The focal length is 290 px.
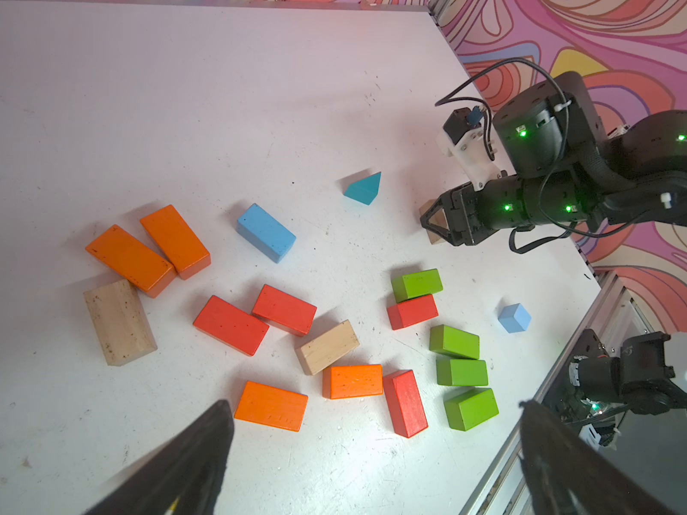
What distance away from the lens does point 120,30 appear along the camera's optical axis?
1.201 feet

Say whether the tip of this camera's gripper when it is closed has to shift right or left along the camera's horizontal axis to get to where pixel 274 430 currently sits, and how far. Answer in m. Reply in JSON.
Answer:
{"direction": "left", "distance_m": 0.075}

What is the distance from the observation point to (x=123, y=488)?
0.068m

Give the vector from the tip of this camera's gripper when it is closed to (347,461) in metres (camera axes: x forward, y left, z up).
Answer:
(0.207, 0.004, -0.149)

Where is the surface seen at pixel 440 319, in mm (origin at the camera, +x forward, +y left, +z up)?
(395, -138, -82)

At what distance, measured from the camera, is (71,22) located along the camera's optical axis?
1.146 feet

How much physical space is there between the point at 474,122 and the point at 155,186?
1.192ft

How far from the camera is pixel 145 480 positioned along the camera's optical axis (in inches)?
2.72

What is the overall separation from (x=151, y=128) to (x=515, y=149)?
1.266 feet

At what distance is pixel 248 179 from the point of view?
0.362m

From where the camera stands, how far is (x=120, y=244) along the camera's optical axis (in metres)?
0.272

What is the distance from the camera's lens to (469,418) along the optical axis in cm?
33.3

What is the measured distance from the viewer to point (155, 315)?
0.948 feet

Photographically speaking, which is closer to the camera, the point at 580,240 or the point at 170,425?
the point at 170,425

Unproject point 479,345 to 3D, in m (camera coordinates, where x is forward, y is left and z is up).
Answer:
(0.370, -0.183, -0.110)

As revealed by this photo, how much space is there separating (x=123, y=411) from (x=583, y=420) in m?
0.584

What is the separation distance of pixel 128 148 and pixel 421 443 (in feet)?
1.463

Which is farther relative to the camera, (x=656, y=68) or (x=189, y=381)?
(x=656, y=68)

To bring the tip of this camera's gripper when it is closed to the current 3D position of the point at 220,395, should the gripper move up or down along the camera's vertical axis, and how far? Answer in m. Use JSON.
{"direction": "down", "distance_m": 0.072}

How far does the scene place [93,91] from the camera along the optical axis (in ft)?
1.093

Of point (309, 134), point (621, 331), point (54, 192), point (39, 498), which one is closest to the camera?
point (39, 498)

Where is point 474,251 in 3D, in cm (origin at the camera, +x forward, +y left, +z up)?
(45.9, -21.9, 1.0)

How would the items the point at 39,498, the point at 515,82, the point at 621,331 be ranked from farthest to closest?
1. the point at 515,82
2. the point at 621,331
3. the point at 39,498

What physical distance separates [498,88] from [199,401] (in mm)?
807

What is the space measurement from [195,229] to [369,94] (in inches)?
13.66

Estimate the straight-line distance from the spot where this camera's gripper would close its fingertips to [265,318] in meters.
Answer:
0.220

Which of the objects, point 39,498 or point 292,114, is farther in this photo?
point 292,114
